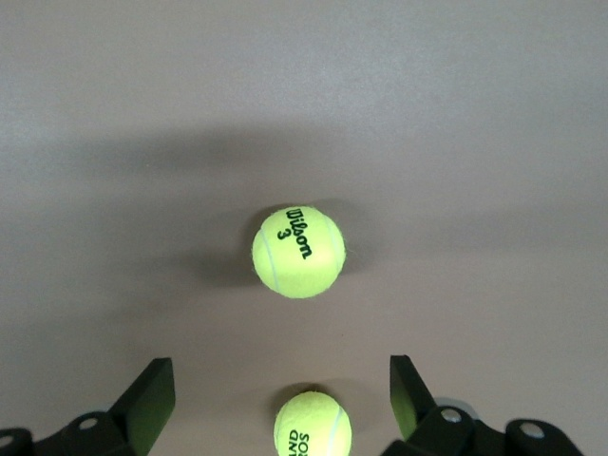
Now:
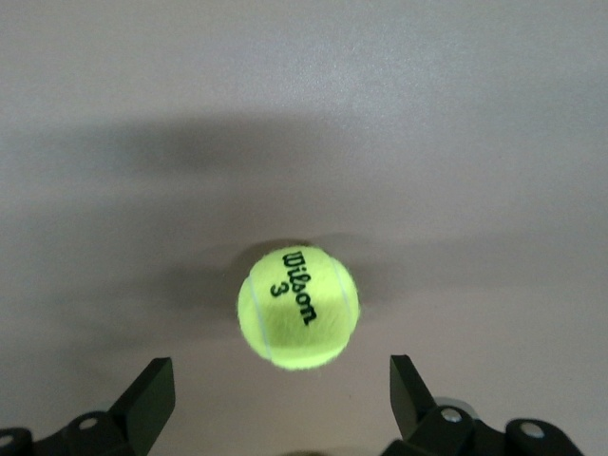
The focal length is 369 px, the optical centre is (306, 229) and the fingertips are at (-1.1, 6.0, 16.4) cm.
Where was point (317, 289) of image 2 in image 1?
[312, 233]
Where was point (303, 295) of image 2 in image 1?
[302, 238]
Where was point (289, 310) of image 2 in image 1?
[291, 248]
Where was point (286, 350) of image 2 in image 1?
[289, 279]
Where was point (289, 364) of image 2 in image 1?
[291, 292]
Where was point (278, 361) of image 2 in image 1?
[283, 289]
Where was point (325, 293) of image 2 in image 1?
[318, 236]
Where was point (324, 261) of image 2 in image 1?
[317, 215]
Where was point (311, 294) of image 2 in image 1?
[307, 236]
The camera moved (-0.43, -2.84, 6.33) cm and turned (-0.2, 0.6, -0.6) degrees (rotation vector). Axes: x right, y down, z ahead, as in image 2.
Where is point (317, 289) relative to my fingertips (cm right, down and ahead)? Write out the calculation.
Match in image 1: (312, 233)
Lens distortion: small
Without the rotation = (312, 233) rotated by (0.2, -0.6, 0.6) degrees = (308, 232)
Parallax in y = 232 - 289 = -57 px
Pixels from centre = 232 - 229 = 3 px
Depth = (focal length * move down - pixels from centre * move ahead) / parallax = (369 * (-2.84) - 3 * 6.33) / (-57) = (-1047.96 - 18.99) / (-57) = -1066.95 / (-57) = 18.7 cm
Right of the camera = (x - centre x) * depth / focal length = (317 - 306) * 18.7 / 369 = 0.6 cm
Down from the camera = (y - centre y) * depth / focal length = (289 - 229) * 18.7 / 369 = 3.0 cm
Offset = (right, down, depth) - fingertips = (0.6, 3.0, 18.7) - (-1.1, 6.0, 16.4) = (1.7, -3.0, 2.3) cm
If I closed now, would that point be between the fingertips? no
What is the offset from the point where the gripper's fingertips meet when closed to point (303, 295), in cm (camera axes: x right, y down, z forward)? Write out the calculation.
Match in image 1: (302, 238)
Lens distortion: small
Without the rotation = (302, 238) rotated by (0.2, -0.6, 0.6) degrees = (298, 237)
Parallax in y = 237 - 295 = -58 px
Pixels from centre = 237 - 229 = 8 px
Depth = (focal length * move down - pixels from centre * move ahead) / parallax = (369 * (-2.84) - 8 * 6.33) / (-58) = (-1047.96 - 50.64) / (-58) = -1098.6 / (-58) = 18.9 cm
Right of the camera = (x - centre x) * depth / focal length = (303 - 306) * 18.9 / 369 = -0.2 cm
Down from the camera = (y - centre y) * depth / focal length = (295 - 229) * 18.9 / 369 = 3.4 cm
Offset = (right, down, depth) - fingertips = (-0.2, 3.4, 18.9) - (-1.1, 6.0, 16.4) = (0.9, -2.6, 2.5) cm
If I closed now, would that point be between the fingertips? no
